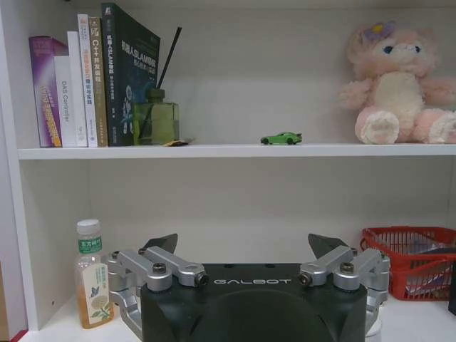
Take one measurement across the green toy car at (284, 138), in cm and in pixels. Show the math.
True size ≈ 8.1 cm
Endpoints: (261, 138), (302, 138)
Size in the image = 302 − 261 = 41 px
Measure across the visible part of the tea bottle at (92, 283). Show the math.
True size ≈ 20.8 cm
Endpoints: (83, 220), (98, 325)
Size in the image = √((98 − 83)² + (325 − 220)²) = 106 px
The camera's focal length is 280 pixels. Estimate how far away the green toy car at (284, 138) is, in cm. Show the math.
Distance from the camera = focal length × true size ÷ size in the image = 280 × 8.1 ÷ 41 = 55.3 cm
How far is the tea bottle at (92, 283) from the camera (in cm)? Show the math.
Distance from the camera = focal length × true size ÷ size in the image = 280 × 20.8 ÷ 106 = 54.9 cm
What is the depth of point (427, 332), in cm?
51.7
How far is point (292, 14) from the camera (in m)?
0.674
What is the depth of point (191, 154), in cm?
48.5
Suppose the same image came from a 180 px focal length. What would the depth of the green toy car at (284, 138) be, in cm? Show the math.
Distance from the camera = focal length × true size ÷ size in the image = 180 × 8.1 ÷ 41 = 35.6 cm
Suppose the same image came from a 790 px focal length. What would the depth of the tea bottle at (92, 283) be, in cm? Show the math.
Distance from the camera = focal length × true size ÷ size in the image = 790 × 20.8 ÷ 106 = 155.0 cm
